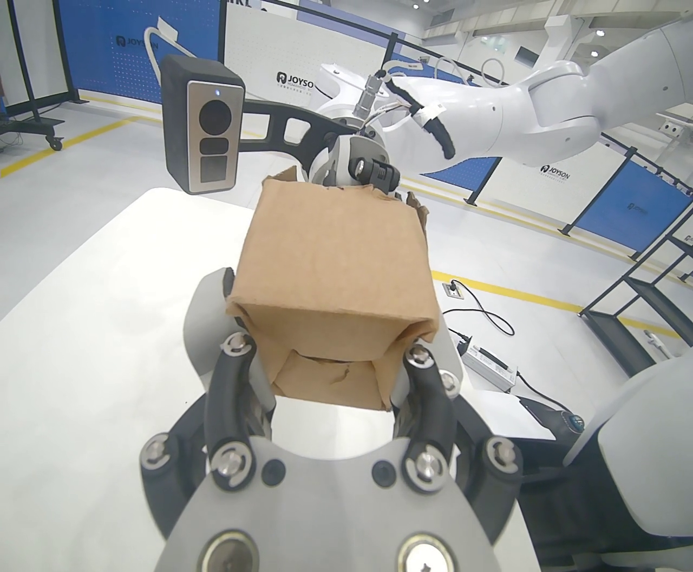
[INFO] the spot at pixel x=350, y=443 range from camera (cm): 27.3
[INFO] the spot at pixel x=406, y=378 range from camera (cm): 9.0
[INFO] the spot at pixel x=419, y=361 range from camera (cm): 8.9
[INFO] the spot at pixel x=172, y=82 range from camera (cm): 11.7
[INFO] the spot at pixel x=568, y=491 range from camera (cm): 51.1
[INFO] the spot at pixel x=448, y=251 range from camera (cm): 207.4
